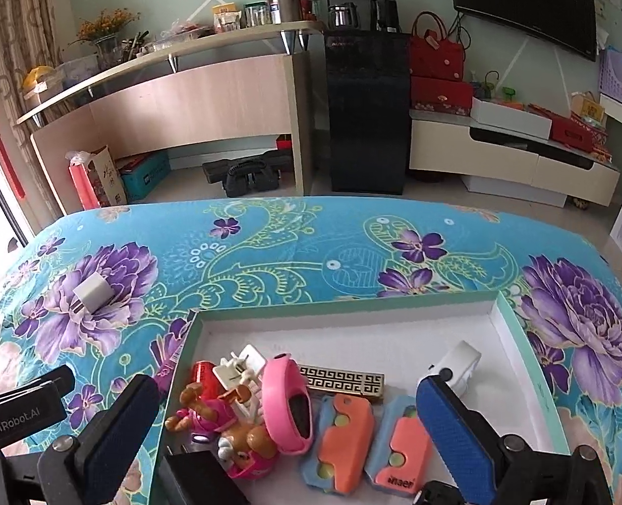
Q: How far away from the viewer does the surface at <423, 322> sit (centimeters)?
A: I'd estimate 27.2 cm.
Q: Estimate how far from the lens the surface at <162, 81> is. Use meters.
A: It's roughly 1.232 m from the lens.
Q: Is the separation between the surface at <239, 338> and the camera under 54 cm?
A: Yes
